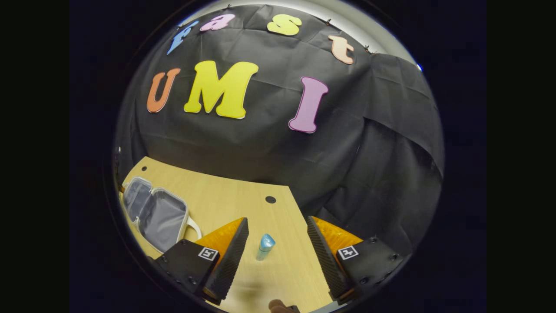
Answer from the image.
Camera-to-surface at <241, 106> range?
Answer:
About 577 mm.
Camera-to-surface at <294, 103> range?
Answer:
About 603 mm.
Camera-to-surface at <297, 190> range?
Answer:
About 886 mm.
Camera-to-surface at <254, 105> range?
Answer:
About 584 mm.
Camera-to-surface at <262, 209> range?
Answer:
About 624 mm.
Camera-to-surface at <366, 175> range?
Answer:
About 765 mm.
